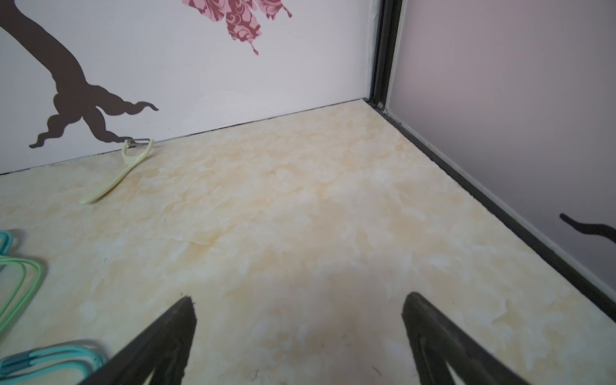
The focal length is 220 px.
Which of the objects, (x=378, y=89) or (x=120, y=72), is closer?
(x=120, y=72)

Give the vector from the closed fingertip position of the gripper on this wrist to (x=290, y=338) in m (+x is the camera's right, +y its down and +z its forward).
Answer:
(-0.006, 0.068, 0.081)

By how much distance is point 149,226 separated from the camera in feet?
0.92

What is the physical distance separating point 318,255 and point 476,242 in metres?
0.16

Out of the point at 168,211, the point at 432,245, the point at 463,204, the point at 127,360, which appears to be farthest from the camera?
the point at 168,211

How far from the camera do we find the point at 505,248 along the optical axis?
0.21 metres

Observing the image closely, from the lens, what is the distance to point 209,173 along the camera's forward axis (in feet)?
1.13

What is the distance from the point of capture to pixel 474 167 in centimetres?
32.8

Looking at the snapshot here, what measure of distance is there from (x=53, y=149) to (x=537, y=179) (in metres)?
0.81

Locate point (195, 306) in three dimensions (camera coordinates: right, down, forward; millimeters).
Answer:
(-96, 108, 201)

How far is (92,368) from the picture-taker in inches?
6.89

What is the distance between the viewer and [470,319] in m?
0.17

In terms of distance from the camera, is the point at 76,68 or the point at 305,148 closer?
the point at 305,148

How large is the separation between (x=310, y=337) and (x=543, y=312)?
183 millimetres

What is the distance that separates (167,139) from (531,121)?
0.61 m

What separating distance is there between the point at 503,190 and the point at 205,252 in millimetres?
390

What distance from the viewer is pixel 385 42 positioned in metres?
0.44

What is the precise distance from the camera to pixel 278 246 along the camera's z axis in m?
0.24

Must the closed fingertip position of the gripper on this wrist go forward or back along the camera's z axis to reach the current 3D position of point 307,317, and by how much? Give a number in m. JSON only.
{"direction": "forward", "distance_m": 0.090}

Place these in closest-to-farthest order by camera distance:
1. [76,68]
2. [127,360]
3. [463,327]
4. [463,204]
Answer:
[127,360] → [463,327] → [463,204] → [76,68]

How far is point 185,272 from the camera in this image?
22.7 centimetres

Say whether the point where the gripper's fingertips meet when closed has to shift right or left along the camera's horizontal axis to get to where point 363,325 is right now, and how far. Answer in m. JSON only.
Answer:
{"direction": "right", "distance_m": 0.054}

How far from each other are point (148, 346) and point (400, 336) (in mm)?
174

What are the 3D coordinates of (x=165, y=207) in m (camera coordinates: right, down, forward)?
(-0.185, 0.032, 0.299)

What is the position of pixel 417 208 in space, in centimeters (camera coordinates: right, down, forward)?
(13.9, 2.8, 25.3)

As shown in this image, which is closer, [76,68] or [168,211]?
[168,211]

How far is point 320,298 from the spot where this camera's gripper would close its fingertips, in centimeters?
11.2
